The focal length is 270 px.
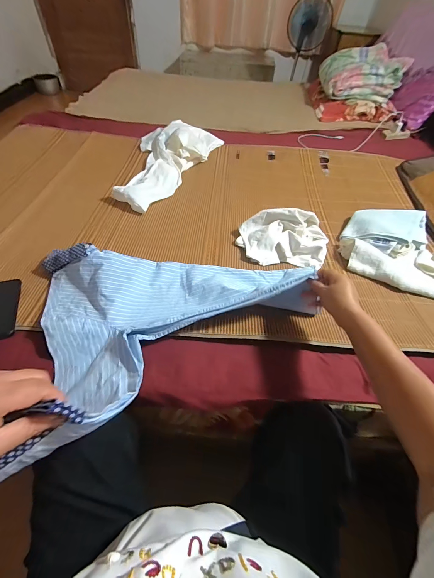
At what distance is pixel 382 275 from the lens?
718mm

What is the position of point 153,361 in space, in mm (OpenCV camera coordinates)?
(-125, 142, 531)

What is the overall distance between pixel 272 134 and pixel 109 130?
2.773 feet

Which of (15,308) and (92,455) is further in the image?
(15,308)

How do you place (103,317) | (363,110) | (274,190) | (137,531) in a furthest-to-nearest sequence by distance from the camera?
(363,110)
(274,190)
(103,317)
(137,531)

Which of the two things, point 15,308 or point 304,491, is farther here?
point 15,308

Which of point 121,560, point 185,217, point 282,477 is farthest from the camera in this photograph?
point 185,217

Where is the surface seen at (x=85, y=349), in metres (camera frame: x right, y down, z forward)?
(-0.256, 0.118, 0.525)

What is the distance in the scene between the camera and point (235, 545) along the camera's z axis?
291 millimetres

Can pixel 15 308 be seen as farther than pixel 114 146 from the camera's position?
No

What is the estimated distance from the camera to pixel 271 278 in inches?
27.22

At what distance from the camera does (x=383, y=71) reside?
58.13 inches

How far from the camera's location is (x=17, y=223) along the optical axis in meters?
0.777

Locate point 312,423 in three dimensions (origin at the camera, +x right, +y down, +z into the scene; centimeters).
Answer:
(17.4, 24.6, 49.2)

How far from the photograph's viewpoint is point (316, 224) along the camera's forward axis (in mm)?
804

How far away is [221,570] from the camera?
9.96 inches

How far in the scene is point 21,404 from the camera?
0.243m

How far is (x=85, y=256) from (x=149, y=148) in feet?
2.409

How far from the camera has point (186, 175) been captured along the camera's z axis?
41.15 inches

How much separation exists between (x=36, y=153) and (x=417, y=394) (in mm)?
1348

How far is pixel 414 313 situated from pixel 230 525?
60.4cm

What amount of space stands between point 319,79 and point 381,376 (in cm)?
207.3

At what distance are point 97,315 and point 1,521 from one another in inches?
23.91
